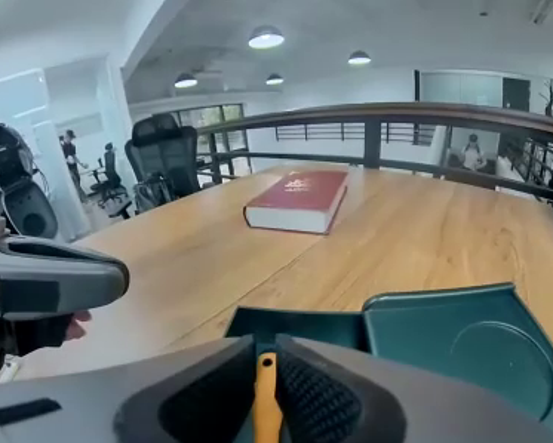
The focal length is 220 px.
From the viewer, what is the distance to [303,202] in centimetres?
42.9

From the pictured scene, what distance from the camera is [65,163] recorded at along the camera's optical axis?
2230 mm

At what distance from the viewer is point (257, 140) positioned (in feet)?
22.300

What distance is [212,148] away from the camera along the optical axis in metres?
1.652

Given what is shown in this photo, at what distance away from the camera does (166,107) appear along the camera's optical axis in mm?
4423

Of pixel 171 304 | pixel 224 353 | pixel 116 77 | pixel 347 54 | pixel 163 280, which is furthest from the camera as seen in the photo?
pixel 347 54

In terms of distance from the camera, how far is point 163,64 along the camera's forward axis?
3957 millimetres

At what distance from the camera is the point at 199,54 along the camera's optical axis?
4106 millimetres

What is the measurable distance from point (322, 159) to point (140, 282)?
3.102ft

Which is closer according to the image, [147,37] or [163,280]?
[163,280]

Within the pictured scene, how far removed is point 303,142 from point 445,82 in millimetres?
4135

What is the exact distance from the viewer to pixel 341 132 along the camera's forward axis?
5.783 metres

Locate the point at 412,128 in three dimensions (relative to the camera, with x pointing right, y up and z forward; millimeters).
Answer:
(3251, 2232, 4699)

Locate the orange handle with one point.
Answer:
(266,408)

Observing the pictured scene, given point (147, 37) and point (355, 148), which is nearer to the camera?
point (147, 37)

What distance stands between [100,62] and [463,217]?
394.9 cm

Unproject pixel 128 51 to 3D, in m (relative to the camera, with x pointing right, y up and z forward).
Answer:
(-1.825, 2.144, 2.092)

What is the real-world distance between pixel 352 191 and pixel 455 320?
0.491m
